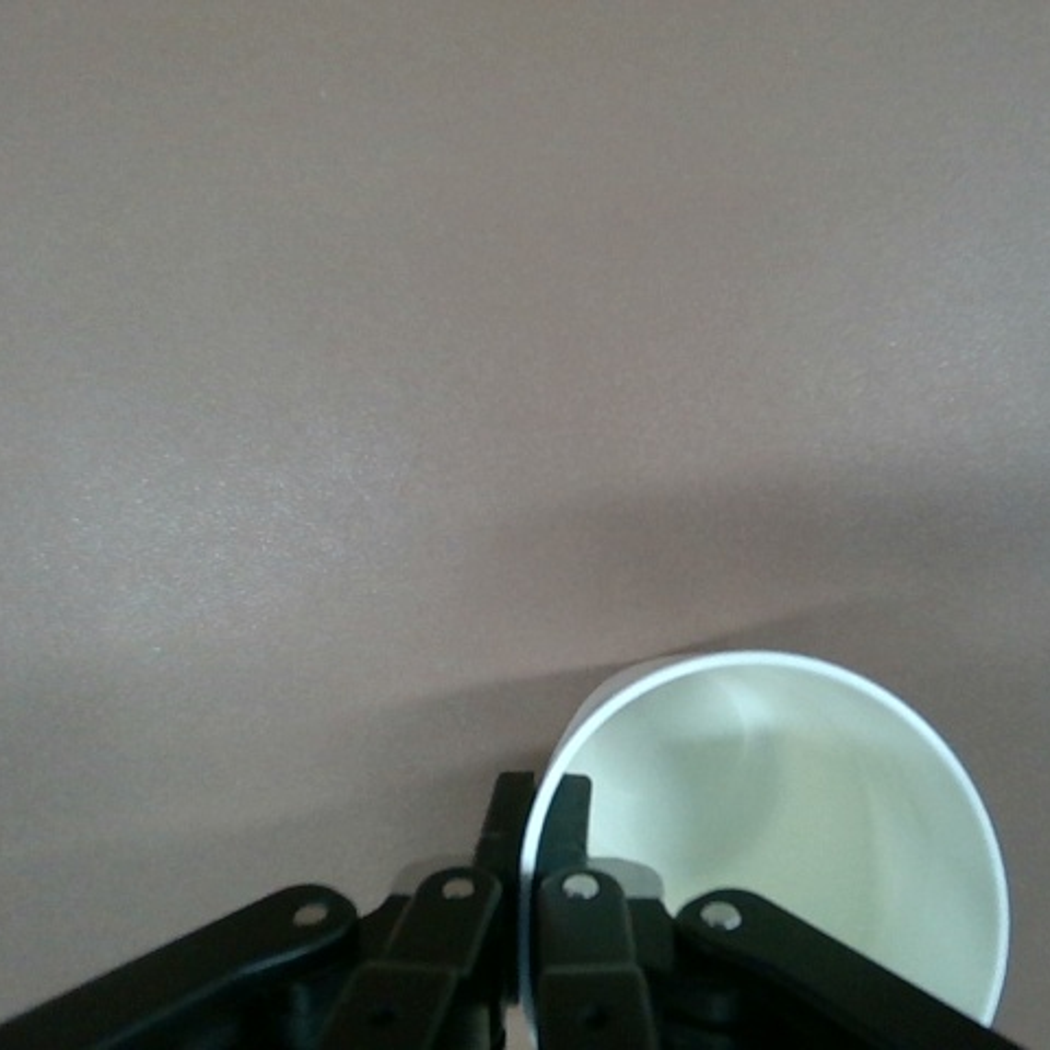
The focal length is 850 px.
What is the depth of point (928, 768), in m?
0.14
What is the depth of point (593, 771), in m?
0.20
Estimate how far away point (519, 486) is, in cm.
20.5
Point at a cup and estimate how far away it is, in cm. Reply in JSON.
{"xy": [773, 775], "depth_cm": 19.5}
